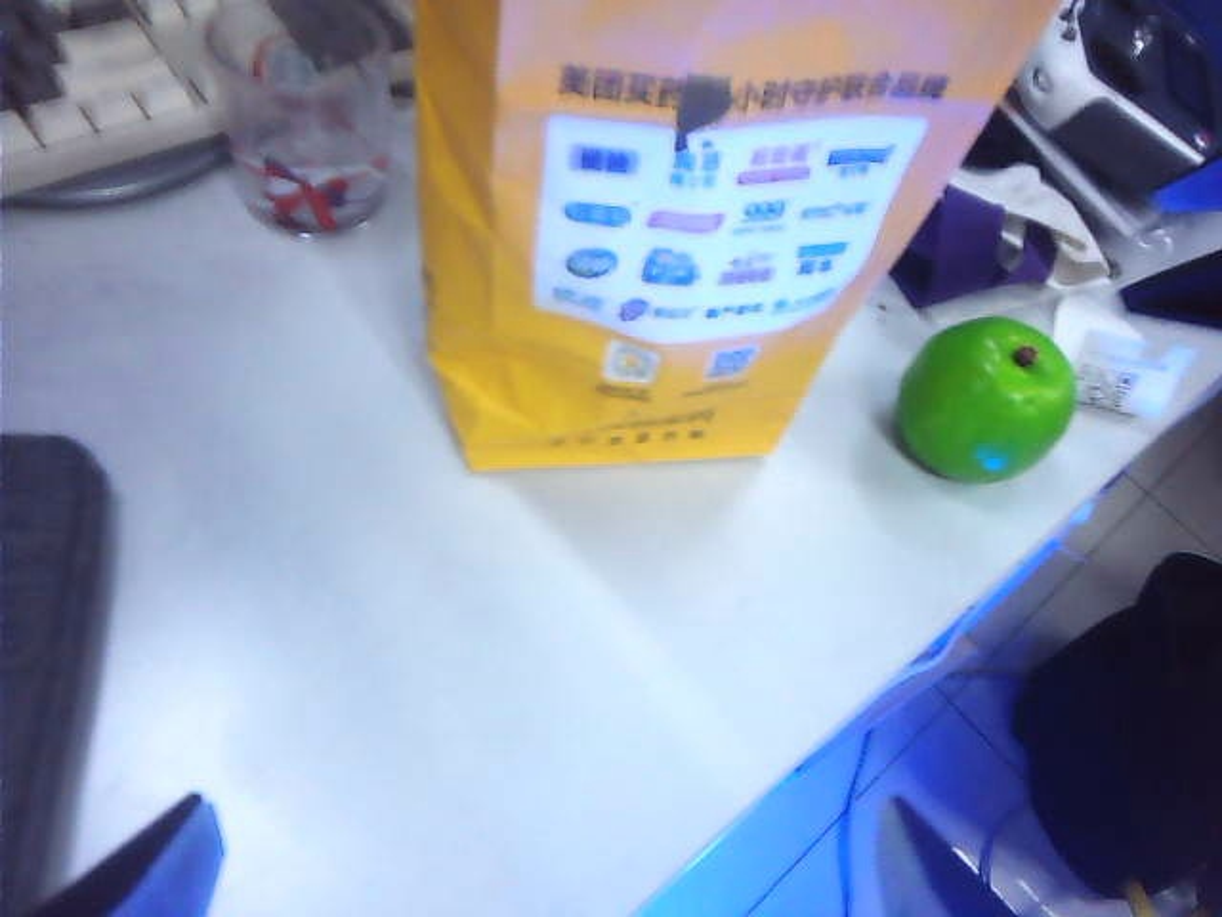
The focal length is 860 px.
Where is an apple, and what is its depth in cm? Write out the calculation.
Position in the image: (986, 390)
Edges: (938, 472), (1033, 329)
Span in the image = √((1033 − 938)² + (472 − 329)²) = 172 px
Physical span ≈ 8.1 cm
Depth = focal length × physical span / span in the image = 860 × 8.1 / 172 = 40.5 cm
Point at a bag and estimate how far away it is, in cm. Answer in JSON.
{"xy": [673, 190], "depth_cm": 25.4}
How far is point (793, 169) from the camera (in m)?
0.256
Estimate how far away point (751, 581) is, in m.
0.388
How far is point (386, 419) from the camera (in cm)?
39.5
